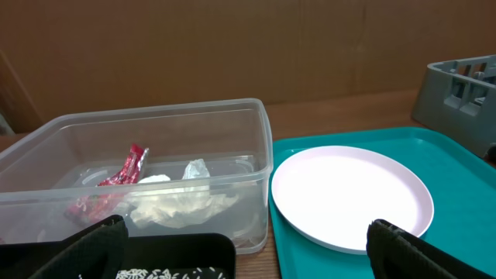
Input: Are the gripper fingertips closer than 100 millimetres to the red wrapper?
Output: no
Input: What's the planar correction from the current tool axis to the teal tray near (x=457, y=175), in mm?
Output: In the gripper frame, pointing the fingers straight at the teal tray near (x=457, y=175) calls for a shift of 292 millimetres right and 125 millimetres down.
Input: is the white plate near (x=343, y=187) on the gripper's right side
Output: yes
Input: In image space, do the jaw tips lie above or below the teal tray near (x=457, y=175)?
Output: In the picture, the jaw tips are below the teal tray near (x=457, y=175).
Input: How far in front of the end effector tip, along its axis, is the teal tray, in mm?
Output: Still 221 millimetres.
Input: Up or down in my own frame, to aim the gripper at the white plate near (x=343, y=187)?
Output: In the gripper frame, the vertical direction toward the white plate near (x=343, y=187) is down.
